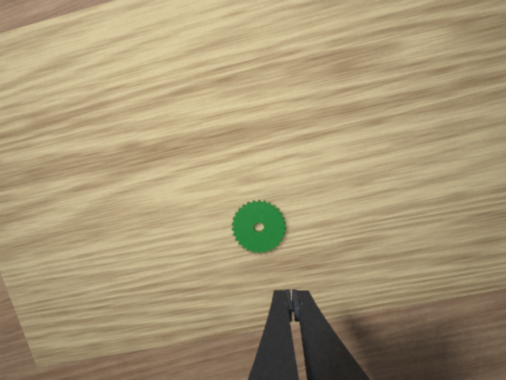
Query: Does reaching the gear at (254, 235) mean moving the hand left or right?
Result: Going by the photo, left.
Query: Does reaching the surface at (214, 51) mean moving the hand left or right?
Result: Going by the photo, left.
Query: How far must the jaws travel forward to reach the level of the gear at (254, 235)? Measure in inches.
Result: Roughly 6.7 inches.
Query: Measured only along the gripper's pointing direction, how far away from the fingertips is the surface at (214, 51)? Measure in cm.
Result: 17.5 centimeters or so.
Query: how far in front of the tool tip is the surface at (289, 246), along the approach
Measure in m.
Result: Estimated 0.177 meters.
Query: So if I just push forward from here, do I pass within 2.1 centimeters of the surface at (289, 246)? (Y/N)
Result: N.
